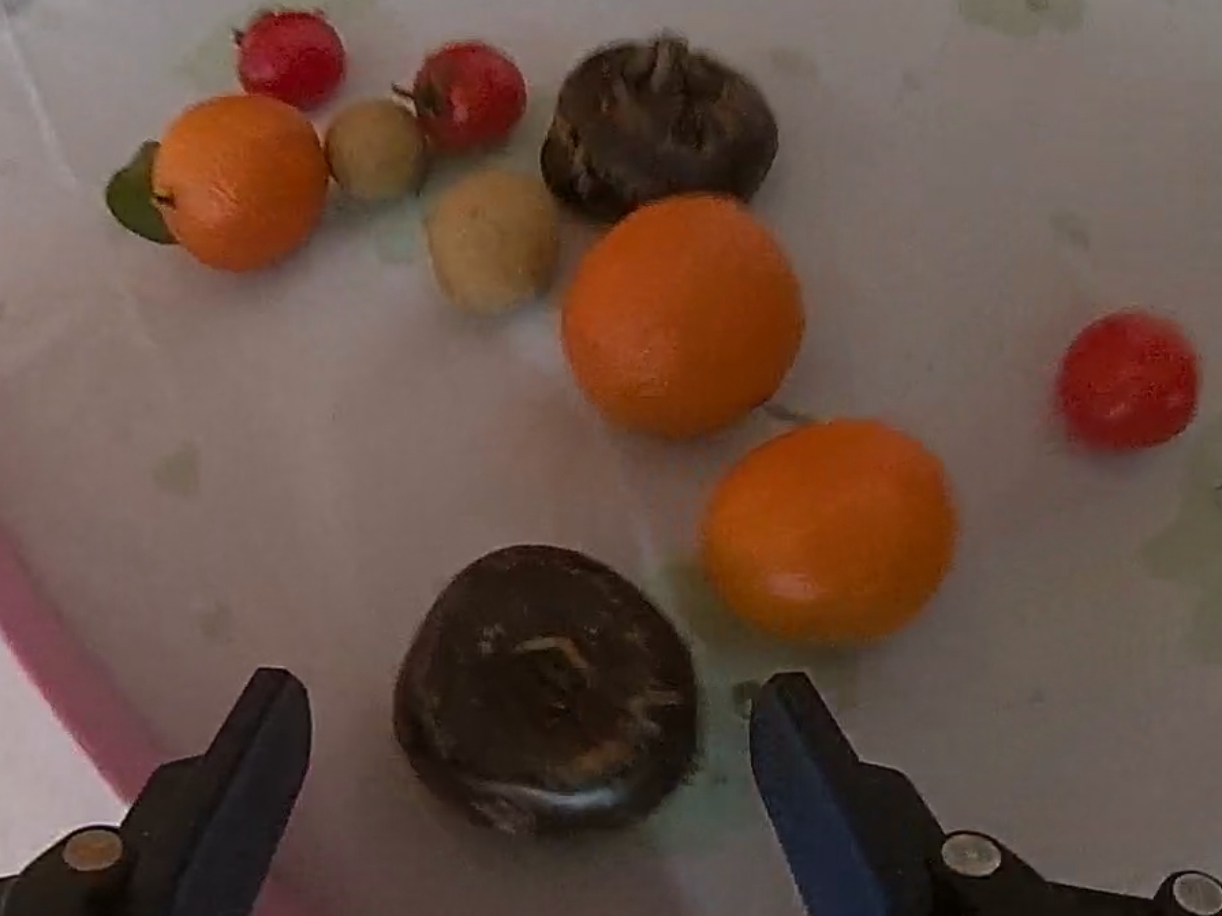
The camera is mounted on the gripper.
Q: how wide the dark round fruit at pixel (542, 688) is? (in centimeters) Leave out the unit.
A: 4.5
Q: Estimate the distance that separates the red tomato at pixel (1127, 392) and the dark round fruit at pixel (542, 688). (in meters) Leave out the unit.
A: 0.119
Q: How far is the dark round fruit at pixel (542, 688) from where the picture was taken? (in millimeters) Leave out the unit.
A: 116
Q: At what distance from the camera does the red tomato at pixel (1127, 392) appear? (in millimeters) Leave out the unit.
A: 126
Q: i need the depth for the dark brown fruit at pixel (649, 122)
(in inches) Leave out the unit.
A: 6.3
